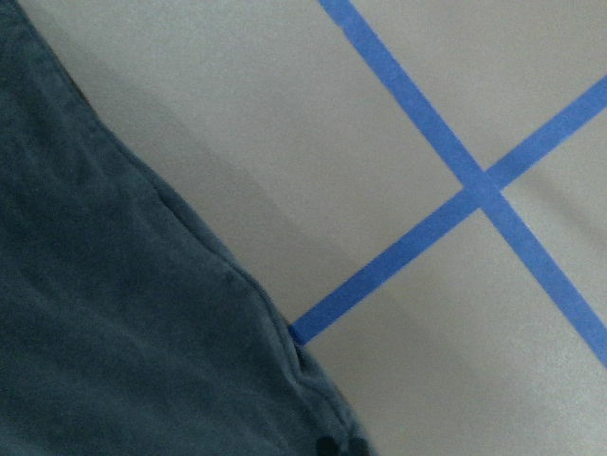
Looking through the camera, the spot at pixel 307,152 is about 0.179 metres away.
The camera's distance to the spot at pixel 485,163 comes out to 0.177 metres.
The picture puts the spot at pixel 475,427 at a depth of 0.176 metres.
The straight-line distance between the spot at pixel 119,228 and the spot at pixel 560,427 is 0.192 metres.
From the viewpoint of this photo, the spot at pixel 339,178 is 0.178 metres away.
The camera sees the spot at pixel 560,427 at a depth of 0.175 metres.
